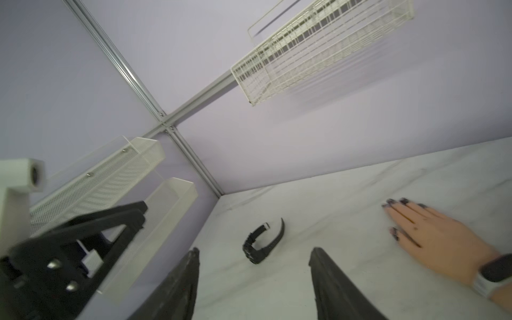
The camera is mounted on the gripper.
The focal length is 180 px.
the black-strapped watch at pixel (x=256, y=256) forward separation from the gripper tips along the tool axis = 23 centimetres
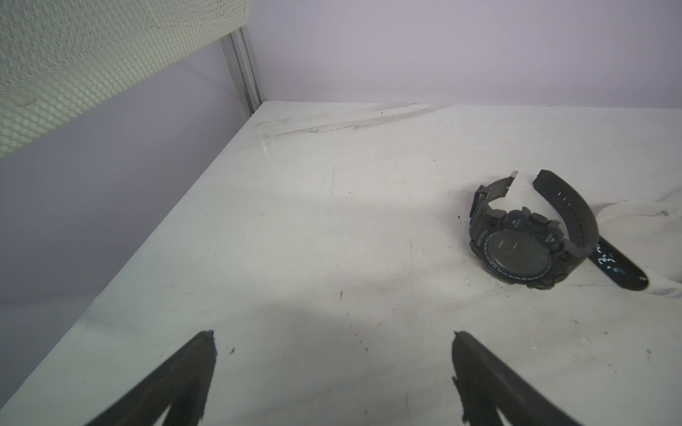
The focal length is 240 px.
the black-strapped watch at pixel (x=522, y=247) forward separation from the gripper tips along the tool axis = 7 centimetres
